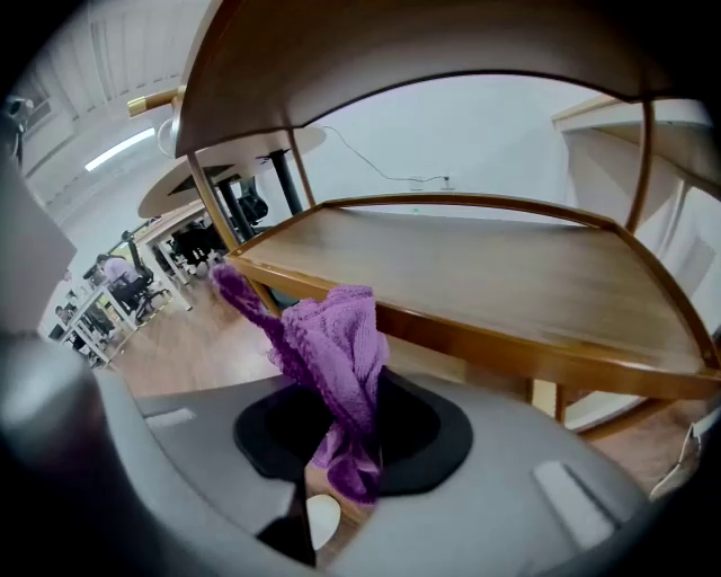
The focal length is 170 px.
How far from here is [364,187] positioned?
1.190m

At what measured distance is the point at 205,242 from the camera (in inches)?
66.97

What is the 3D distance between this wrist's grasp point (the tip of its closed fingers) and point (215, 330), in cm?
115.9

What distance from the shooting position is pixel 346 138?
0.985m

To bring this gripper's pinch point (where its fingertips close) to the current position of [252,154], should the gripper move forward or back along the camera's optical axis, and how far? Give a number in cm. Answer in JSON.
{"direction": "forward", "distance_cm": 43.9}

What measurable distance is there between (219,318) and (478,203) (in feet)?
4.499

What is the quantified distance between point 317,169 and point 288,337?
166.3 cm

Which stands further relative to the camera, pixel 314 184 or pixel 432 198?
pixel 314 184

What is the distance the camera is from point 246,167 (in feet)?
2.268

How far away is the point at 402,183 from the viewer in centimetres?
100.6

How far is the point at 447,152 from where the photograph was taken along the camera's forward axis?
2.402 feet

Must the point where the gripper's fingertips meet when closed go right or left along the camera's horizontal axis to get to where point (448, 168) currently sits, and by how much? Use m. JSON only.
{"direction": "right", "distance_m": 0.518}

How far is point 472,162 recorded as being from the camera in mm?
689

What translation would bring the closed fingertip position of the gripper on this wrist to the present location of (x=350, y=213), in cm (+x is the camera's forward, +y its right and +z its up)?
(23.8, -1.0, 20.3)

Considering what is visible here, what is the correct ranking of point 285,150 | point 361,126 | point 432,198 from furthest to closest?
point 361,126, point 285,150, point 432,198

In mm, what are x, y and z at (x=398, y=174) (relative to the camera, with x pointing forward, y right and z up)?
(982, 257, 722)

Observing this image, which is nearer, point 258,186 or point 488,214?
point 488,214

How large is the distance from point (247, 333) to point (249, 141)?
2.743 ft

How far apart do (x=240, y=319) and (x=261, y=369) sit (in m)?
0.421

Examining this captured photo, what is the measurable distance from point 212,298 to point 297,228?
4.685 ft

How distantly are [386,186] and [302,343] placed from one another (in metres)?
1.259

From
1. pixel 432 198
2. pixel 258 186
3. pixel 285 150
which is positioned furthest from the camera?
pixel 258 186

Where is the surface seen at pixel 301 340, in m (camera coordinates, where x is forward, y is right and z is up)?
(0.071, -0.026, -0.025)

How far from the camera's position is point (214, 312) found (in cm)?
99.0

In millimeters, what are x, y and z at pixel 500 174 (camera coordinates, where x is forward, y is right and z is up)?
(633, 736, 573)

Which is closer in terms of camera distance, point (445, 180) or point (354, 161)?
point (445, 180)

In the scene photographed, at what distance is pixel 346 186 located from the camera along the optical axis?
1273mm
